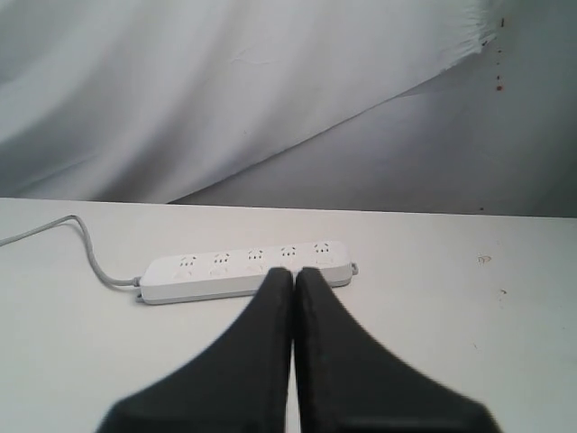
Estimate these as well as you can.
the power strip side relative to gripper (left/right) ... Left.
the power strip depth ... 52.4 centimetres.
